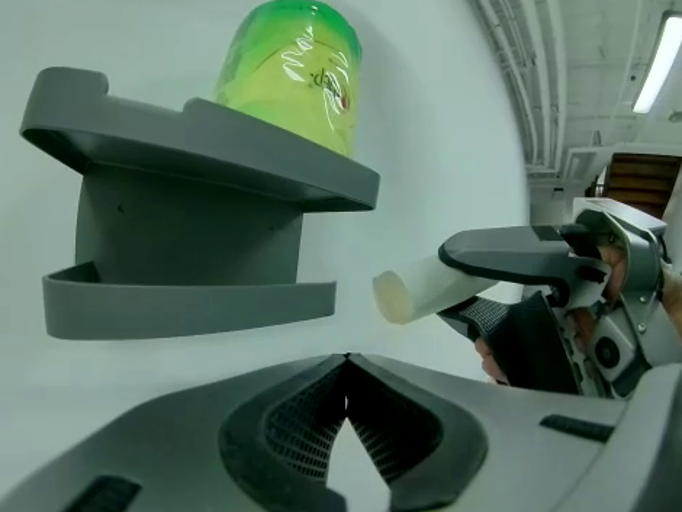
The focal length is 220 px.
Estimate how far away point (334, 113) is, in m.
0.102
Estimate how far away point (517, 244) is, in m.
0.110
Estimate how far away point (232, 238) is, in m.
0.155
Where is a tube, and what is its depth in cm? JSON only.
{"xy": [409, 293], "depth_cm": 12.0}
